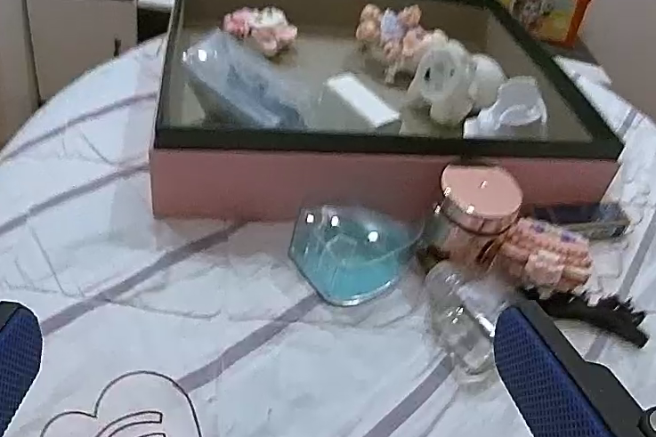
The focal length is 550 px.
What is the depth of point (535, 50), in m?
0.386
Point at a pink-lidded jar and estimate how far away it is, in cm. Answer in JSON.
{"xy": [475, 211], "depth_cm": 24.4}
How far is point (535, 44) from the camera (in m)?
0.386
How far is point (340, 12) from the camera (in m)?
0.463
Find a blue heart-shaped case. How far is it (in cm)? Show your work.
Location: (345, 254)
Edge pixels: (290, 242), (403, 270)
Apparent size = sqrt((403 - 290)^2 + (270 - 242)^2) = 116 px
Real size: about 6.1 cm
Distance = focal length * real size / apparent size = 550 * 6.1 / 116 = 28.9 cm
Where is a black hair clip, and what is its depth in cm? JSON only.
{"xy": [601, 314], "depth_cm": 24.4}
